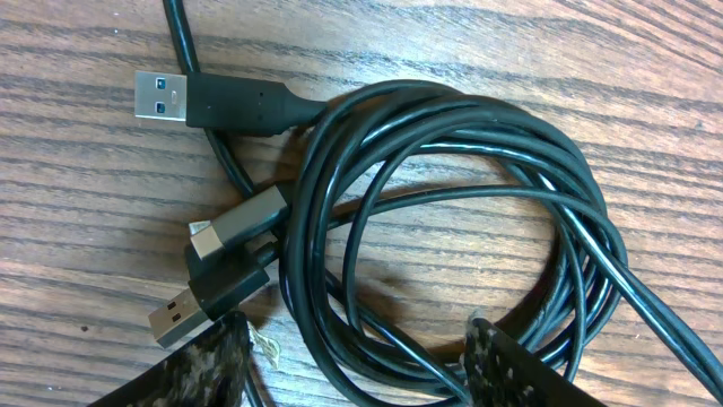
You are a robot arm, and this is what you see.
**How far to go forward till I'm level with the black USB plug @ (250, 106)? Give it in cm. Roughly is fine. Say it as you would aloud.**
Three centimetres.

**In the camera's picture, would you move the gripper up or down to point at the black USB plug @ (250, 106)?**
Up.

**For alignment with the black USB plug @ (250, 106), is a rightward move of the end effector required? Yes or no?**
No.

